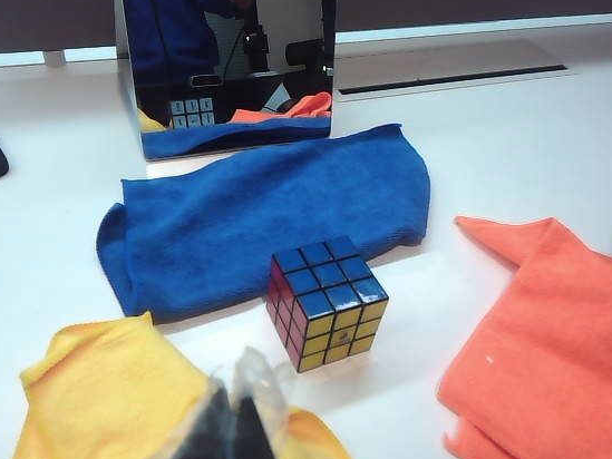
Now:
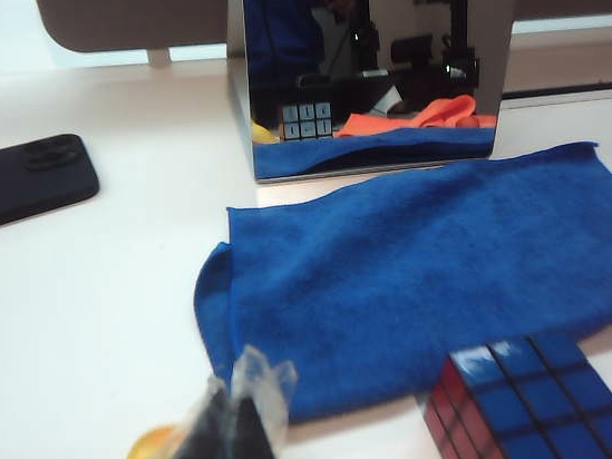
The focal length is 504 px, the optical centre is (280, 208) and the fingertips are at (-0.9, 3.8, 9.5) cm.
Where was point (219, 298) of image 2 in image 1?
[117, 244]
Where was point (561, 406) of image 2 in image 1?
[337, 276]
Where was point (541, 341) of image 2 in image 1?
[332, 244]
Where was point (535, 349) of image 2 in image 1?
[327, 248]
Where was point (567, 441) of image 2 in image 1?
[337, 294]
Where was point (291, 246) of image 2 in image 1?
[174, 204]
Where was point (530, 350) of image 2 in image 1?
[324, 249]
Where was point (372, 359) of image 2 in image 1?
[231, 274]
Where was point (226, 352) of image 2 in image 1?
[124, 278]
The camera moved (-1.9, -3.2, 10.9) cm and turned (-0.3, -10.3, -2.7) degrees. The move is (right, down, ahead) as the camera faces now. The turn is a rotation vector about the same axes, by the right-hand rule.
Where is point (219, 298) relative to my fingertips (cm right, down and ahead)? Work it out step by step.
Same point in image 1: (117, 244)
Lens distortion: small
With the camera's turn undone = (117, 244) rotated by (0.3, 10.3, 2.7) degrees = (211, 235)
Shift in y = 235 - 298 = -63 px
Pixels from centre = 235 - 208 = 27 px
Depth = (focal length * move down - pixels from centre * move ahead) / shift = (504 * (-3.2) - 27 * 10.9) / (-63) = (-1612.8 - 294.3) / (-63) = -1907.1 / (-63) = 30.3 cm
Right of the camera = (x - centre x) * depth / focal length = (219 - 280) * 30.3 / 504 = -3.7 cm
Down from the camera = (y - centre y) * depth / focal length = (298 - 208) * 30.3 / 504 = 5.4 cm
Offset = (right, down, depth) - fingertips = (-3.7, 5.4, 30.3) - (-0.9, 3.8, 9.5) = (-2.8, 1.6, 20.8) cm
Between the fingers? no
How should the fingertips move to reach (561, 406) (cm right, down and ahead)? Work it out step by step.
Same point in image 1: (337, 276)
Lens distortion: small
With the camera's turn undone = (337, 276) rotated by (0.3, 10.3, 2.7) degrees = (428, 281)
Shift in x = 428 - 561 = -133 px
Pixels from centre = 428 - 280 = 148 px
Depth = (focal length * move right - pixels from centre * move ahead) / shift = (504 * (-1.9) - 148 * 10.9) / (-133) = (-957.6 - 1613.2) / (-133) = -2570.8 / (-133) = 19.3 cm
Right of the camera = (x - centre x) * depth / focal length = (561 - 280) * 19.3 / 504 = 10.8 cm
Down from the camera = (y - centre y) * depth / focal length = (406 - 208) * 19.3 / 504 = 7.6 cm
Offset = (right, down, depth) - fingertips = (10.8, 7.6, 19.3) - (-0.9, 3.8, 9.5) = (11.7, 3.8, 9.8) cm
Between the fingers? no
